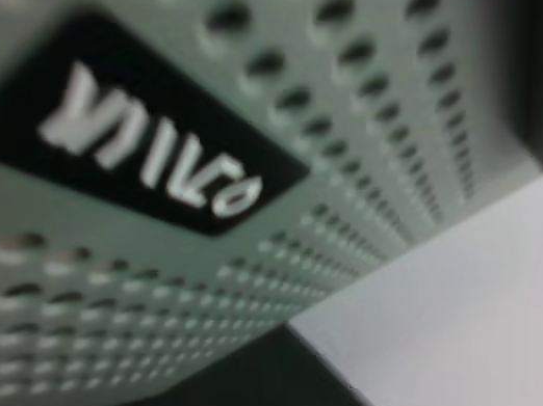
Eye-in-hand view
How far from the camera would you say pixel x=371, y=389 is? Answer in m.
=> Roughly 0.651 meters.
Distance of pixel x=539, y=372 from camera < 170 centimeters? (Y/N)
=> Y.
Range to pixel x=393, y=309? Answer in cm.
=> Roughly 59.4 centimeters.
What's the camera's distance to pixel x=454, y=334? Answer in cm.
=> Roughly 63.0 centimeters.
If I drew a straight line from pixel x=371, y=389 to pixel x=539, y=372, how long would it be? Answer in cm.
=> Roughly 18.5 centimeters.
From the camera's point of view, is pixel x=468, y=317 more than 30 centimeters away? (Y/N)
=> Y.
